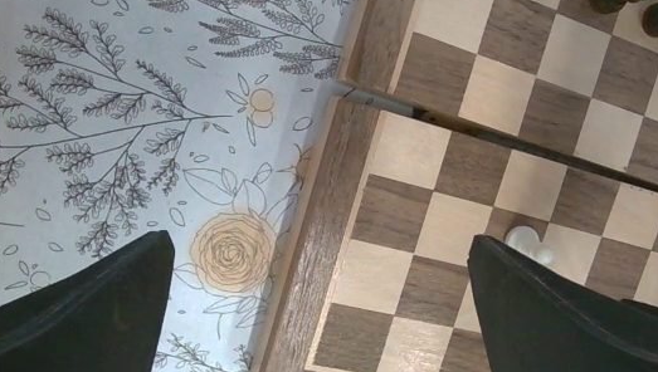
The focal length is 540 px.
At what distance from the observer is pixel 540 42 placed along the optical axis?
23.8 centimetres

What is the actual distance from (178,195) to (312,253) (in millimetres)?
66

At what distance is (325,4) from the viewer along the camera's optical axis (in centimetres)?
24.3

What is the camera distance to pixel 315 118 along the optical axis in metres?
0.250

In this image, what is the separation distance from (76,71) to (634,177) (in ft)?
0.863

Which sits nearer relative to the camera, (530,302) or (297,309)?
(530,302)

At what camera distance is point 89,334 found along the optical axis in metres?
0.098

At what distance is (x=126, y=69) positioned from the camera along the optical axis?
0.757 feet

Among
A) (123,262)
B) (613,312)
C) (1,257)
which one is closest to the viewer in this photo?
(613,312)

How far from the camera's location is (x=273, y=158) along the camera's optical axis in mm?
250

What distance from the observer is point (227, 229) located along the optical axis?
251 millimetres

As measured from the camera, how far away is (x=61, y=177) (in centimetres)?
23.3

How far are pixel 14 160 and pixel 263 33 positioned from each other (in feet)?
0.391

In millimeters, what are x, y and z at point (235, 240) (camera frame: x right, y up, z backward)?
(-43, -25, -252)

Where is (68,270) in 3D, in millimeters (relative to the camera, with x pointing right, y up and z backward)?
(-116, -38, -240)

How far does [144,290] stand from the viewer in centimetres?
12.5

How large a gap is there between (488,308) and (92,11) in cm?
19.5

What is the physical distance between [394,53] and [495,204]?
0.083 m

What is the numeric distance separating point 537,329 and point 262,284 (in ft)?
0.567

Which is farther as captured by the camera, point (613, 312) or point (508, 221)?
point (508, 221)

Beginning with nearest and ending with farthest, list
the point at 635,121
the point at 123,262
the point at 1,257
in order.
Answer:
the point at 123,262, the point at 1,257, the point at 635,121

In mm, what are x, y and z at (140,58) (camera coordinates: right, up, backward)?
(-81, 55, -231)

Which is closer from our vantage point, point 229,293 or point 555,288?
point 555,288
